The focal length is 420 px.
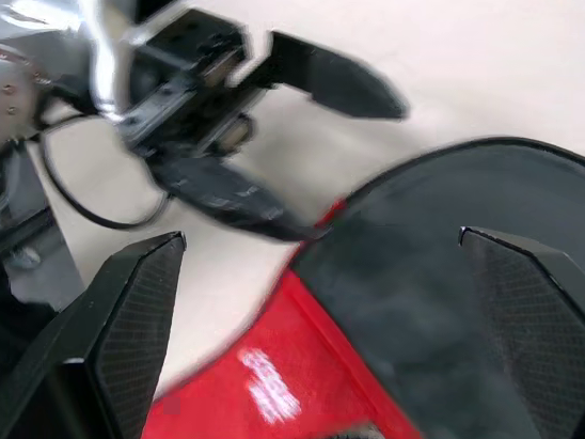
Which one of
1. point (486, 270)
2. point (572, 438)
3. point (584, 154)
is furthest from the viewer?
point (584, 154)

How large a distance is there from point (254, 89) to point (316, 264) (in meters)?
0.099

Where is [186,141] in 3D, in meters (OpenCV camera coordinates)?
(-0.046, -0.034, 0.179)

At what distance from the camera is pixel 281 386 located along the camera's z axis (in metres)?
0.209

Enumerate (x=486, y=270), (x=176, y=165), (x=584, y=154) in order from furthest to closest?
1. (x=584, y=154)
2. (x=176, y=165)
3. (x=486, y=270)

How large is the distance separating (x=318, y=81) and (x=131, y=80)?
88mm

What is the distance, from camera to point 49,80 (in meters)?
0.200

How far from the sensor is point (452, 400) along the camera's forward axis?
18.6cm

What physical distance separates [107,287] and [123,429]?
2.3cm

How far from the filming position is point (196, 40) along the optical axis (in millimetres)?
179

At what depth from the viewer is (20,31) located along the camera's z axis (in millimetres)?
186

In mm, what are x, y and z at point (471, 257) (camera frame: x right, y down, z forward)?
(43, 9, 104)

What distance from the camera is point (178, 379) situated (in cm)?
22.6

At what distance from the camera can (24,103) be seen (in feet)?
0.653

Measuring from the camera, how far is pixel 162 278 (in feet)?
0.290

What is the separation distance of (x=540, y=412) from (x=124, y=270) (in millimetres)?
77

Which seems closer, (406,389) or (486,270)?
(486,270)

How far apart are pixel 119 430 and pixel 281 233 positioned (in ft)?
0.320

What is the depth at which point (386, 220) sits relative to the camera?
235 millimetres

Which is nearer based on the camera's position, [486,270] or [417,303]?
[486,270]

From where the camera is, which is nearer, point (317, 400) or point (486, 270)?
point (486, 270)

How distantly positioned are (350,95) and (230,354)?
14.6 cm

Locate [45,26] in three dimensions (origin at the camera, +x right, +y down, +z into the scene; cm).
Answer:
(-11.5, -9.0, 18.7)
